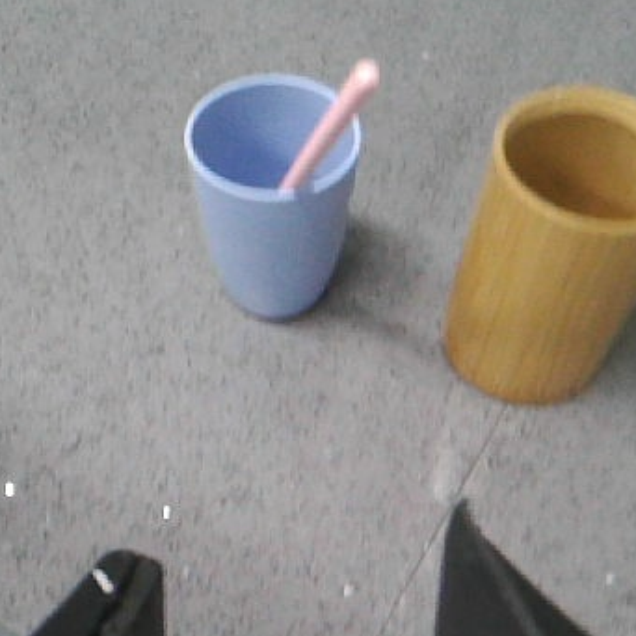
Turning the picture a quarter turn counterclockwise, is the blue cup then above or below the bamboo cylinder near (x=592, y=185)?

Below.

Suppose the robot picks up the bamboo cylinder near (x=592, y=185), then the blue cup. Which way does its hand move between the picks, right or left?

Left.

